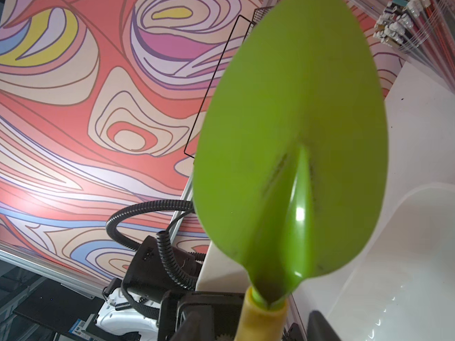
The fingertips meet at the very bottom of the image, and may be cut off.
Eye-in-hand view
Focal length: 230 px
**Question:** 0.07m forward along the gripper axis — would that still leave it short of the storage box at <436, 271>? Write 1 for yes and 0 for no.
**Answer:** 1

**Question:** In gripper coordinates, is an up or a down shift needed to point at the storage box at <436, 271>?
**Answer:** Move the gripper down.

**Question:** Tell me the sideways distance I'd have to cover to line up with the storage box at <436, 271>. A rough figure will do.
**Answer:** About 24cm right.

